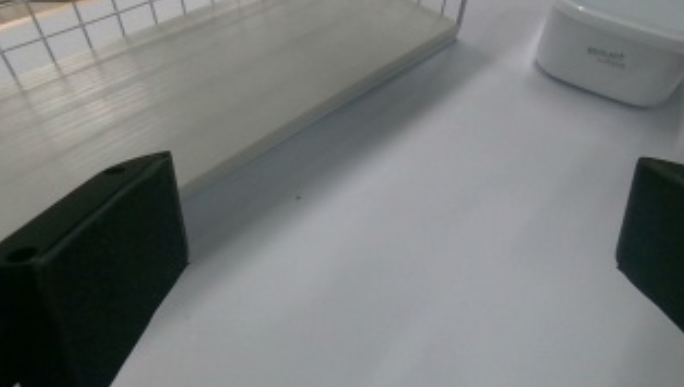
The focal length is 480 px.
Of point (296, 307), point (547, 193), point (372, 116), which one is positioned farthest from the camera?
point (372, 116)

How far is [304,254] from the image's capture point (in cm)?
25.6

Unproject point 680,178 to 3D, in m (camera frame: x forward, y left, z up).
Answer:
(0.076, -0.057, 0.003)

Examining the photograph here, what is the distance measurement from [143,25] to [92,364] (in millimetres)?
361

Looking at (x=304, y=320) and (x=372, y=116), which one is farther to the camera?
(x=372, y=116)

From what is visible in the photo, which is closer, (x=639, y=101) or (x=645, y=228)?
(x=645, y=228)

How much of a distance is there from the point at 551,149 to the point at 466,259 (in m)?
0.117

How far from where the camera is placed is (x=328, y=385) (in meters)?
0.212

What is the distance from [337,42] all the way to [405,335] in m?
0.230

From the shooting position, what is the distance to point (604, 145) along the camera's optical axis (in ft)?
1.064

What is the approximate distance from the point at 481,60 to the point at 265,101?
18.7cm

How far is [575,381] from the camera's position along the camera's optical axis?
0.709ft

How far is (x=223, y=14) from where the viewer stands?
380 millimetres

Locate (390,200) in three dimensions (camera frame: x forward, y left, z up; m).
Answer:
(0.283, -0.029, -0.004)

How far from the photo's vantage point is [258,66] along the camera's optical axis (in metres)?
0.337

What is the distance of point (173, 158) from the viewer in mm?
276

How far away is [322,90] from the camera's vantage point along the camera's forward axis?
1.061 ft
